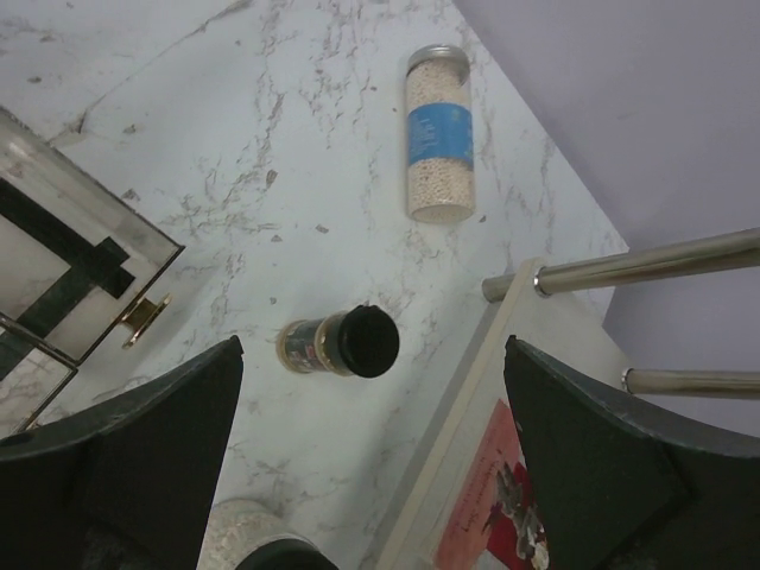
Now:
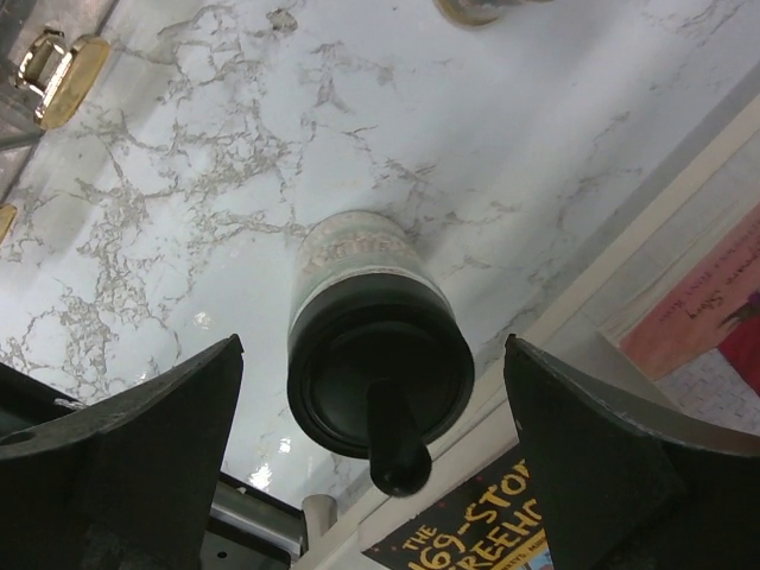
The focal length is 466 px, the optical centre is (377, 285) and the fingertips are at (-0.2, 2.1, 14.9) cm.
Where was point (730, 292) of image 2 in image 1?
[480, 509]
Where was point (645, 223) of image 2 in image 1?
[425, 476]
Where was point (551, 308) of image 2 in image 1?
[385, 550]
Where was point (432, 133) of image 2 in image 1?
[285, 439]
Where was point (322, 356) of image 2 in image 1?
out of view
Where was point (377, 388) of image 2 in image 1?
out of view
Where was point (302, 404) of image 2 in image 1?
out of view
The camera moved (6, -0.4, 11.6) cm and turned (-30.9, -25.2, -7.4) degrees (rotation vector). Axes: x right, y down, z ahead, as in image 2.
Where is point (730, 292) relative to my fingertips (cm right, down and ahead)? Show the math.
In image 1: (480, 509)
Lens distortion: small, but there's too little parallax to triangulate reliably
Depth by eye: about 19.6 cm
Right of the camera: about 15.1 cm
Down from the camera: about 0.3 cm
Offset = (right, down, depth) - fingertips = (15.1, 0.3, 19.6) - (-0.2, 2.1, 14.9) = (15.3, -1.8, 4.7) cm
Between the fingers? no
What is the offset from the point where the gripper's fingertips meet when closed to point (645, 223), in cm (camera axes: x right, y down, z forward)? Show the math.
In image 1: (425, 476)
Lens distortion: small, but there's too little parallax to triangulate reliably
Depth by eye: about 19.7 cm
Right of the camera = (x - centre x) * depth / focal length = (645 - 377) * 19.7 / 466 = 11.3 cm
Down from the camera = (y - centre y) * depth / focal length = (223 - 285) * 19.7 / 466 = -2.6 cm
Offset = (right, down, depth) - fingertips = (11.3, -2.6, 19.7) - (-0.2, 2.1, 14.9) = (11.5, -4.7, 4.8) cm
Between the fingers? no
